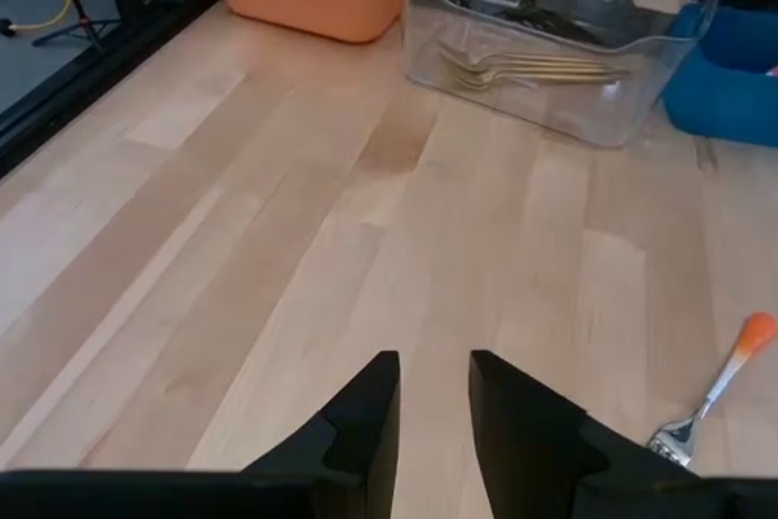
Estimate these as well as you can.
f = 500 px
Could the gripper sweep through the whole left half of the photo and hit the handle at x=760, y=329?
no
Scanning upward from the bottom edge of the image, which of the fork at x=675, y=439 or the handle at x=760, y=329 do you hit last?
the handle
Someone sharing the camera's viewpoint is told to glance toward the fork at x=675, y=439. With 12 o'clock straight ahead, should they glance nearer 3 o'clock or 9 o'clock?
3 o'clock
